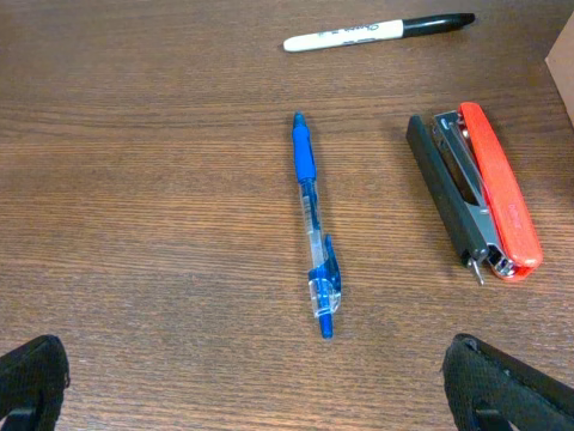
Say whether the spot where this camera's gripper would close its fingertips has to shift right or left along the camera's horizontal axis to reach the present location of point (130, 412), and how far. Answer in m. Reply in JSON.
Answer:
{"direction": "left", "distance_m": 0.067}

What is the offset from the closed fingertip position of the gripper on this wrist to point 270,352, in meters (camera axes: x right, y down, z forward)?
(-0.001, 0.033, 0.094)

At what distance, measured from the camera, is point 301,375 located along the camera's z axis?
0.599ft

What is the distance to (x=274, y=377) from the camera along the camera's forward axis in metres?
0.183

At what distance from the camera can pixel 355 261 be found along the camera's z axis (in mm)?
209

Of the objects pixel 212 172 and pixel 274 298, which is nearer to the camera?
pixel 274 298

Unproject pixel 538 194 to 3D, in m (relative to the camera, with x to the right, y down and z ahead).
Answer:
(0.137, -0.011, 0.220)

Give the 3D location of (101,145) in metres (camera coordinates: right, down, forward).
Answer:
(-0.133, -0.050, 0.269)

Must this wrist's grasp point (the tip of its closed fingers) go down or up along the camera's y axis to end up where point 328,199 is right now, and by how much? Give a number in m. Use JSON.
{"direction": "up", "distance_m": 0.043}

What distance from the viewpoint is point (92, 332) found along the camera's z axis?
7.88 inches

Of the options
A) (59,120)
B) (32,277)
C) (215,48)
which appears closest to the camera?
(32,277)

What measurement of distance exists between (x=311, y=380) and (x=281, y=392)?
0.59 inches

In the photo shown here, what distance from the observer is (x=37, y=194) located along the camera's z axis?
0.824 ft

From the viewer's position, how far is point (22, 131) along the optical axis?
0.932 ft

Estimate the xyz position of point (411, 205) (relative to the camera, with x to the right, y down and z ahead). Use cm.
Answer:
(7.0, -0.6, 22.3)

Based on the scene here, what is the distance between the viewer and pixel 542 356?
179 mm

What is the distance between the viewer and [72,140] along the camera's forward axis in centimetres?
27.4

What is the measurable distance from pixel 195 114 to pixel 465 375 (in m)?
0.240

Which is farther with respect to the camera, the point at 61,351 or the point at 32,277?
the point at 32,277

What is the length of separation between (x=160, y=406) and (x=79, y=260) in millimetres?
100

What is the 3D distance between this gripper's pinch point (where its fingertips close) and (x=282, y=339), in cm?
10.1

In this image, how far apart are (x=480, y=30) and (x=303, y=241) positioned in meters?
0.212

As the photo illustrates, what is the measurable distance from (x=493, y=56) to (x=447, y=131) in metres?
0.096

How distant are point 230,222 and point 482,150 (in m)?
0.143

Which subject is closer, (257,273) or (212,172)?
(257,273)

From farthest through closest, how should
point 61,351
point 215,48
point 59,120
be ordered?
point 215,48
point 59,120
point 61,351

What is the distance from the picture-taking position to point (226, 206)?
0.233 m
